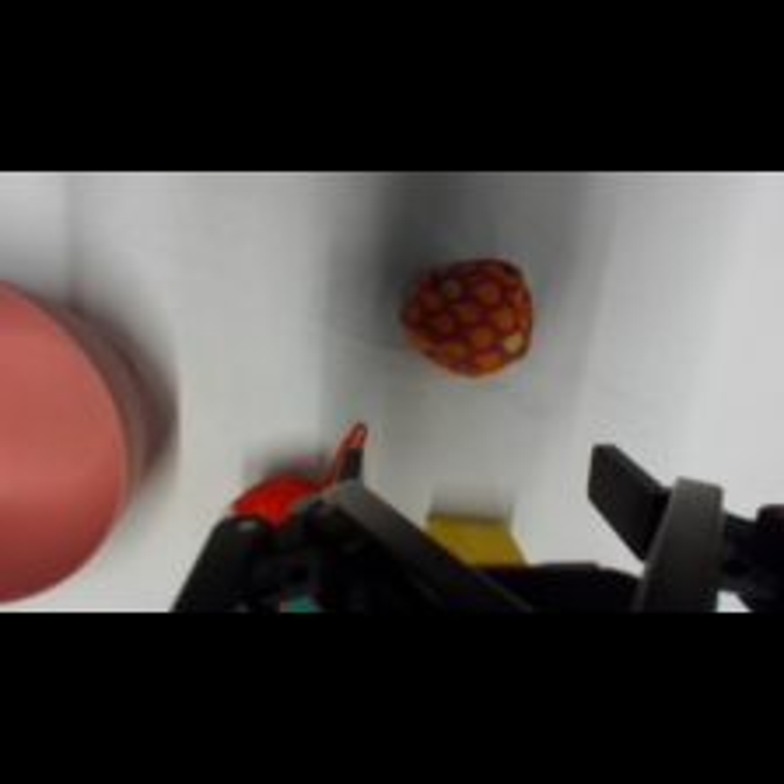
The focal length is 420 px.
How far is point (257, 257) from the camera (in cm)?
24.4
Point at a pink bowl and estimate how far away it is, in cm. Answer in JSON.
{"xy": [71, 435], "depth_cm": 26.2}
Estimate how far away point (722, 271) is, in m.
0.258
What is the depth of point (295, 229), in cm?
24.2
